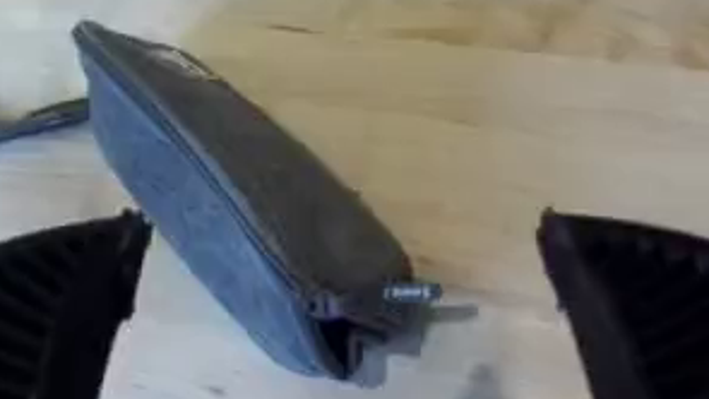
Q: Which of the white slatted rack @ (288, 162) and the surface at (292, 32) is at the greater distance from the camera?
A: No white slatted rack in this image
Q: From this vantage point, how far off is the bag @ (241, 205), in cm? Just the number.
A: 39.3
